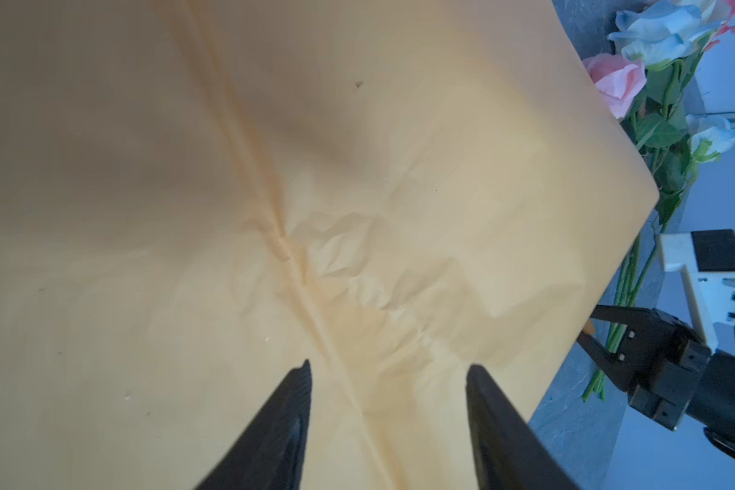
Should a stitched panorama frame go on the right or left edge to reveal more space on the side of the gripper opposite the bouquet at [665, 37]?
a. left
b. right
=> a
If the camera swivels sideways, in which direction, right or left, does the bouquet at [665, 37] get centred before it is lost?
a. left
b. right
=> b
